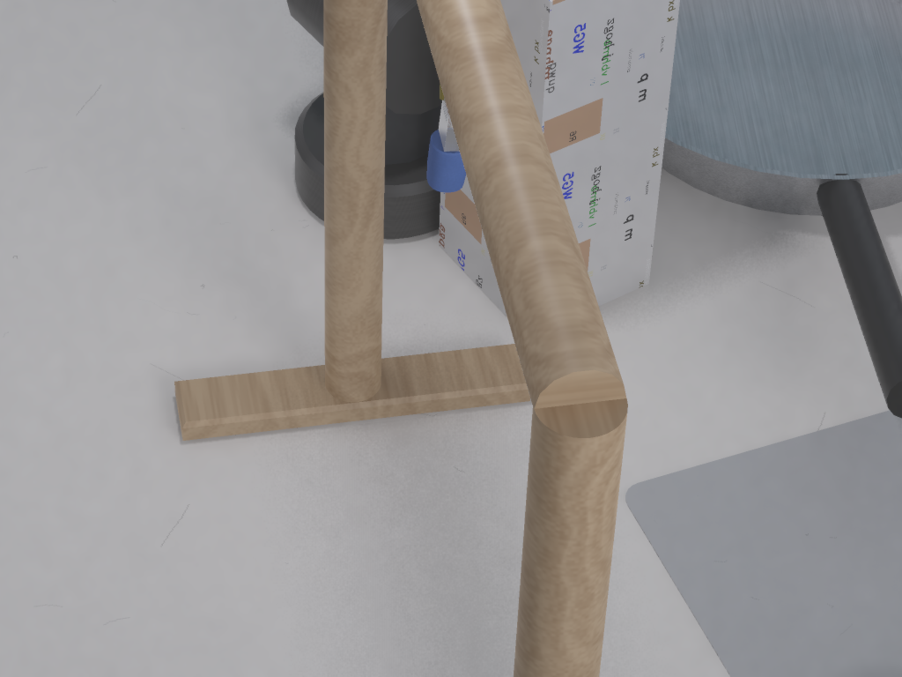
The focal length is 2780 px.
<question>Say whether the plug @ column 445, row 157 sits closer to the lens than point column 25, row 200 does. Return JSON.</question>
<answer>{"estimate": true}</answer>
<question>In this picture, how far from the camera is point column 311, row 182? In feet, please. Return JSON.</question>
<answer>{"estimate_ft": 4.4}</answer>
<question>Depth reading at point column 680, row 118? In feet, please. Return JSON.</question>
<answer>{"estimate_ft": 4.7}</answer>
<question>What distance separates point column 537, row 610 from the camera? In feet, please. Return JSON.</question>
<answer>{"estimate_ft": 2.6}</answer>
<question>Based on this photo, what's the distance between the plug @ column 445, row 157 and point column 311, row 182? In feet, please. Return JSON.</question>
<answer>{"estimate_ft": 1.4}</answer>
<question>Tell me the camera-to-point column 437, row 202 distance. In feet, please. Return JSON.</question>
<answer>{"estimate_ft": 4.4}</answer>
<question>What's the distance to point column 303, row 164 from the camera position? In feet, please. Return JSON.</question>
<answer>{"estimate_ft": 4.4}</answer>
